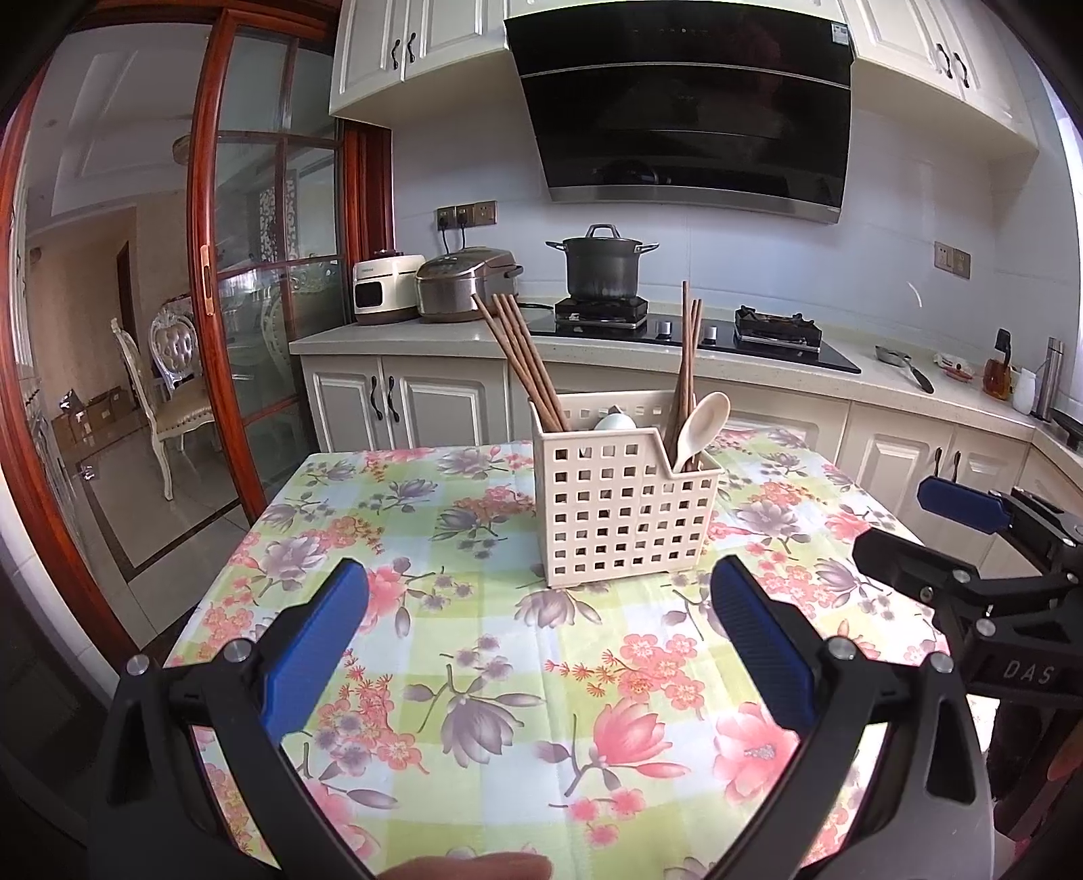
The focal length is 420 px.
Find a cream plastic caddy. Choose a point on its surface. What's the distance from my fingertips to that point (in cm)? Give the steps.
Where the fingertips would meet: at (538, 554), depth ≈ 13.1 cm
Cream plastic caddy: at (625, 514), depth ≈ 32.0 cm
Ahead = object depth − fingertip depth = 32.0 − 13.1 = 18.9 cm
Right of the fingertips ≈ 6.8 cm
Down from the fingertips ≈ 1.9 cm
Distance = √(ahead² + right² + down²) = √(18.9² + 6.8² + 1.9²) = 20.2 cm
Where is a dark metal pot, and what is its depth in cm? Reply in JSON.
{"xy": [602, 264], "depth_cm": 95.2}
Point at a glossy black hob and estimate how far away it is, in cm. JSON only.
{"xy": [710, 334], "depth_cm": 81.2}
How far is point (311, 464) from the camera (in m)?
0.566
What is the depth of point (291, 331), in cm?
131.8
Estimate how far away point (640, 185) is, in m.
1.035
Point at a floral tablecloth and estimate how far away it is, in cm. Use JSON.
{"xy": [474, 677], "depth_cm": 26.4}
